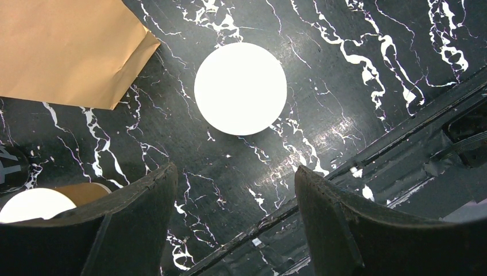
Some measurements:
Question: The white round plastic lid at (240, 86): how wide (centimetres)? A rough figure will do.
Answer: 9

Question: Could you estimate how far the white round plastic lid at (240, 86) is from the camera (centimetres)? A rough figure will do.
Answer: 24

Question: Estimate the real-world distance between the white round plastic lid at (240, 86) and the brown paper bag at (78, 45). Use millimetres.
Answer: 145

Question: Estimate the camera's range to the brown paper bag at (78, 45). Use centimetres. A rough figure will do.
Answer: 21

